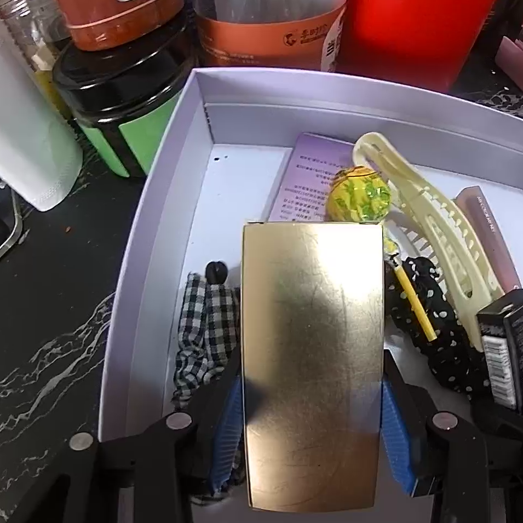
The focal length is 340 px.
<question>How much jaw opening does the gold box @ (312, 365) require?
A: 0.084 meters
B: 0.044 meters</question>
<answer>B</answer>
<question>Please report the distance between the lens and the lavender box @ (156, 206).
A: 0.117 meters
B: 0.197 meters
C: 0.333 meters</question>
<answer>A</answer>
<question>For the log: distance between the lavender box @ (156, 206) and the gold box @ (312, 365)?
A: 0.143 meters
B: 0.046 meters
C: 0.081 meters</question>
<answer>C</answer>
